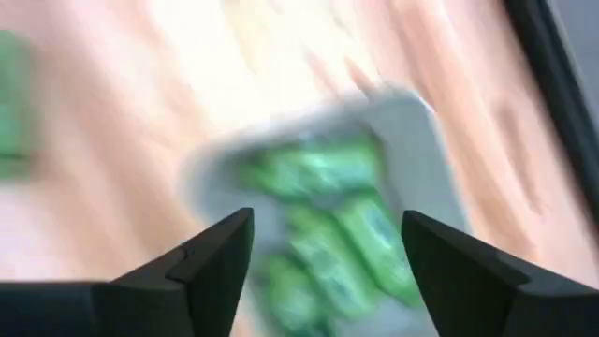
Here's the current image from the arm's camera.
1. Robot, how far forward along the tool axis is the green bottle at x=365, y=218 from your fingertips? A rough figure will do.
9 centimeters
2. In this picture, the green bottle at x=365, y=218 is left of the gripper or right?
right
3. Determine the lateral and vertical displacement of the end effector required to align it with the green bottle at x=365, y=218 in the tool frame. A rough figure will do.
right by 3 centimeters and down by 5 centimeters
